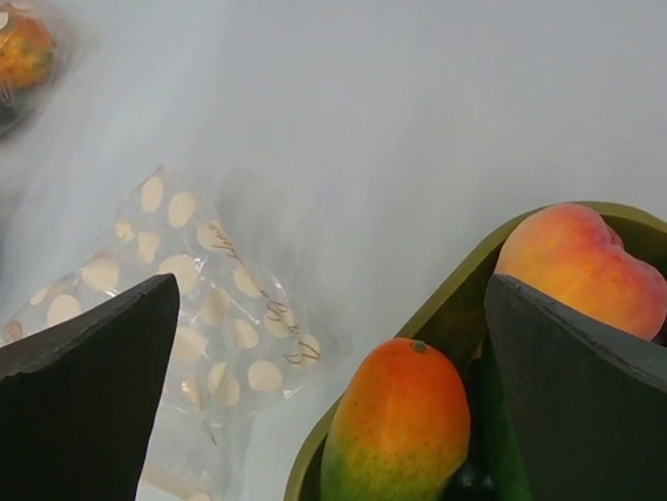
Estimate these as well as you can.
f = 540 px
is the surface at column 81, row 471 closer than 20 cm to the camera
yes
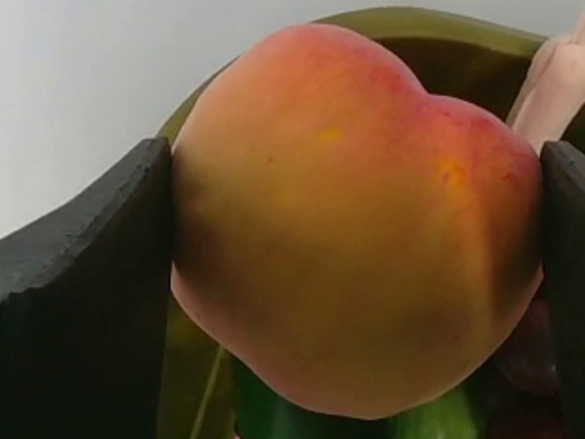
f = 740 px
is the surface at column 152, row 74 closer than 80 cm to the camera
yes
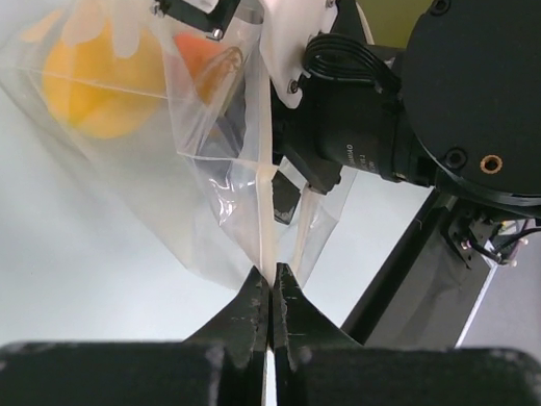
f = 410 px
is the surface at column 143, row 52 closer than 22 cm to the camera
no
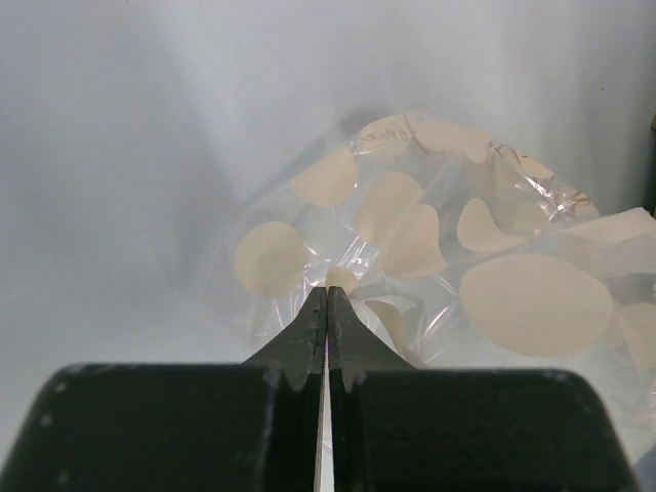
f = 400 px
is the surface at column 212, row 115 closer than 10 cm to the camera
no
